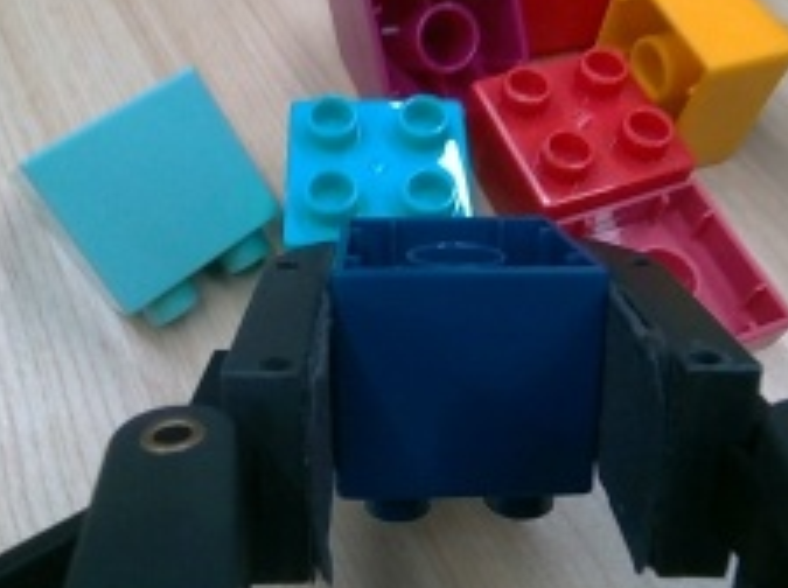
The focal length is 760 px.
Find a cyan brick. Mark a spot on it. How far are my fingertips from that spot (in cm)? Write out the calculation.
Where the fingertips would meet: at (454, 293), depth ≈ 11.2 cm
Cyan brick: at (379, 162), depth ≈ 13.4 cm
Forward = object depth − fingertip depth = 13.4 − 11.2 = 2.2 cm
Right of the fingertips ≈ -1.1 cm
Down from the fingertips ≈ -2.2 cm
Straight-line distance = √(forward² + right² + down²) = √(2.2² + (-1.1)² + (-2.2)²) = 3.3 cm
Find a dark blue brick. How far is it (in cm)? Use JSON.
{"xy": [467, 369], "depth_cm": 8.5}
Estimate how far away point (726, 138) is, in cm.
15.3
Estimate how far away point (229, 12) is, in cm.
17.9
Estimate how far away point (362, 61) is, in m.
0.156
